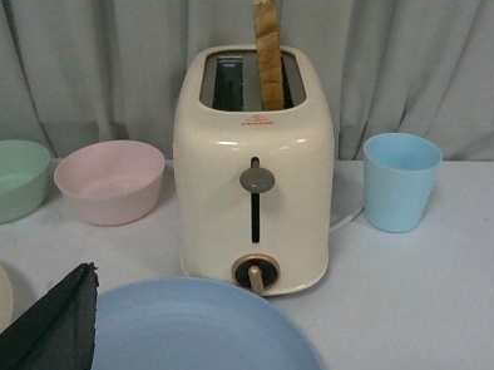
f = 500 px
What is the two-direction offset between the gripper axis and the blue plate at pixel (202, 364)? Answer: The alignment correction needed for the blue plate at pixel (202, 364) in the gripper's own frame is 3.7 centimeters left and 25.2 centimeters down.
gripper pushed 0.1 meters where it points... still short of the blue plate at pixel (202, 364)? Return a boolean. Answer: True
